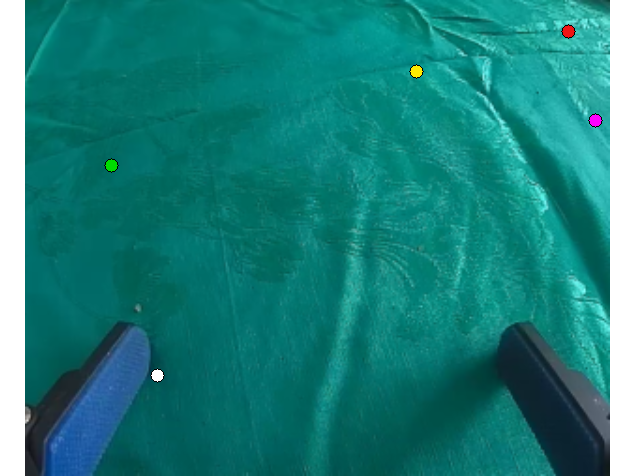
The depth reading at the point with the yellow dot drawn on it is 0.177 m.
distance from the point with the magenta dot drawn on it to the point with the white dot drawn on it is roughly 0.213 m
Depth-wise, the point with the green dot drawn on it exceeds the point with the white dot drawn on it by 0.042 m.
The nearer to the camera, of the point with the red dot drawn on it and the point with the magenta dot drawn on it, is the point with the magenta dot drawn on it.
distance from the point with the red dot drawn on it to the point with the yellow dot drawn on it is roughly 0.137 m
